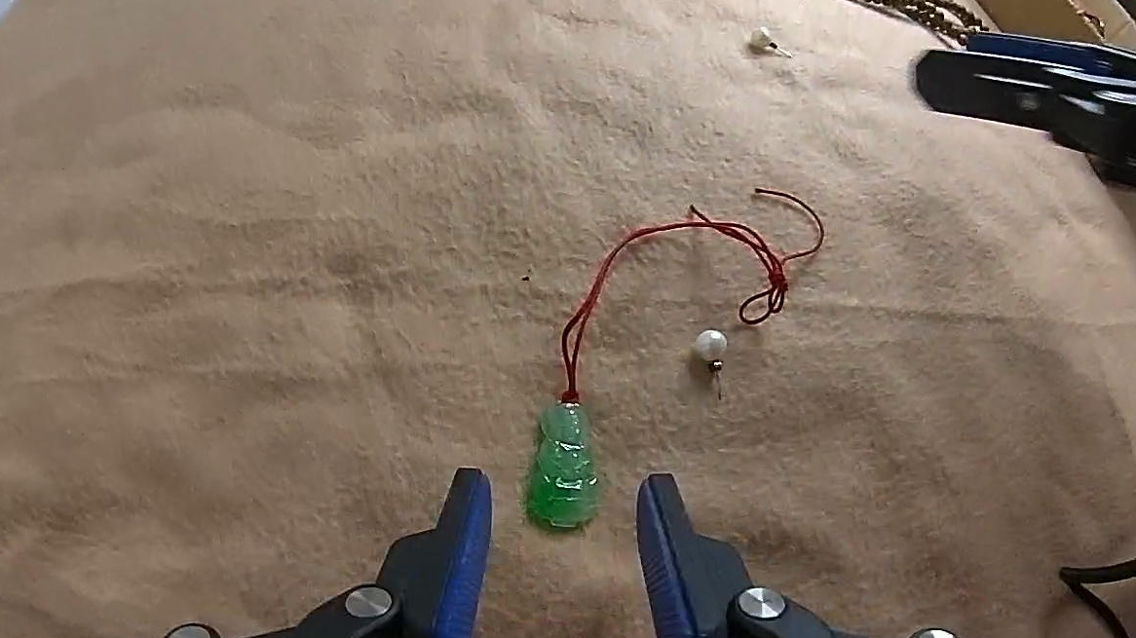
1. Tell me how long the green pendant seen at (563, 480) is, end to end.
3.1 cm
2. How wide does the hand have to open to take the green pendant seen at (563, 480)?
1.5 cm
3. Guess how far the pearl seen at (709, 349) is from the lens.
15.7 cm
